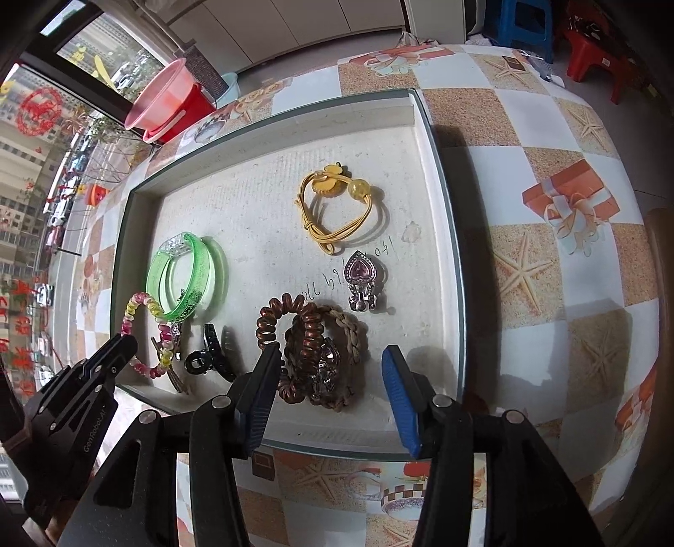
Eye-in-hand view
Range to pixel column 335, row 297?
15.3 cm
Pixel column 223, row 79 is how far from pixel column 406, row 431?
157.9 cm
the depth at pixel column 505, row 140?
13.4 cm
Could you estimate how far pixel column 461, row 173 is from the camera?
14.3 cm
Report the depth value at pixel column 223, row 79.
96.3 cm
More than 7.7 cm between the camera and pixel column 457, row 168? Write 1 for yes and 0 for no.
1
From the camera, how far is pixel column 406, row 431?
7.4 cm
